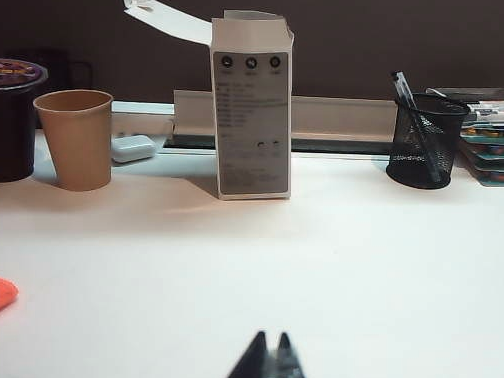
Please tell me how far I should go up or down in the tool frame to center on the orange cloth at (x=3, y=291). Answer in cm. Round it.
down 16 cm
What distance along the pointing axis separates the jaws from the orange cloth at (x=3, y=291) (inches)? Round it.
7 in
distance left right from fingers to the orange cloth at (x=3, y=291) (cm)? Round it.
left 22 cm
